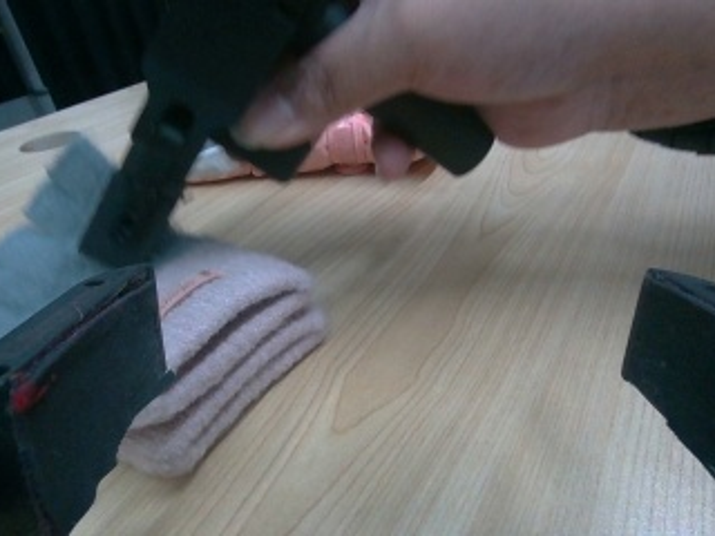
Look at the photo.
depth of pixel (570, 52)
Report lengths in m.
It's roughly 0.135 m from the lens.
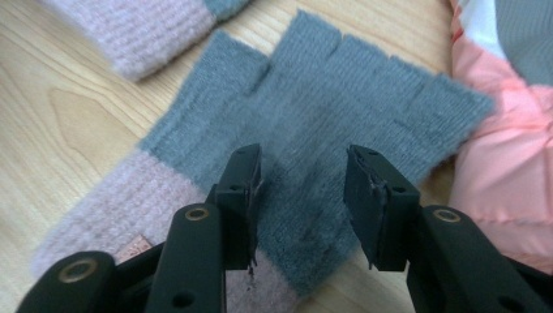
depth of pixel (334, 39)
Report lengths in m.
It's roughly 0.132 m from the lens.
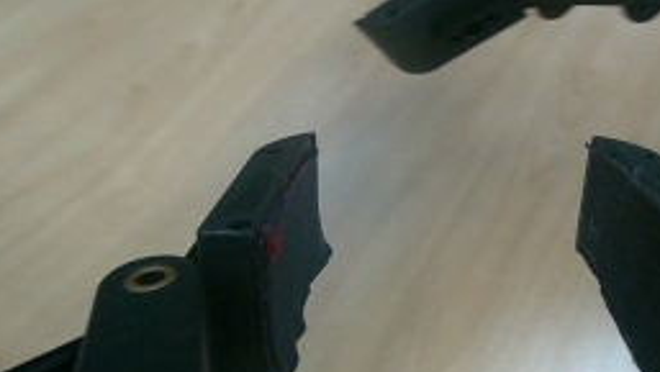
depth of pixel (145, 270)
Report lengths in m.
It's roughly 0.072 m from the lens.
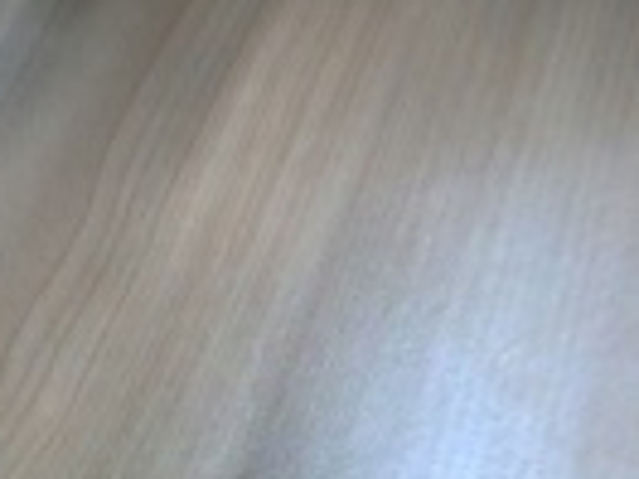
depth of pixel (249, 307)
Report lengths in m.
It's roughly 0.170 m from the lens.
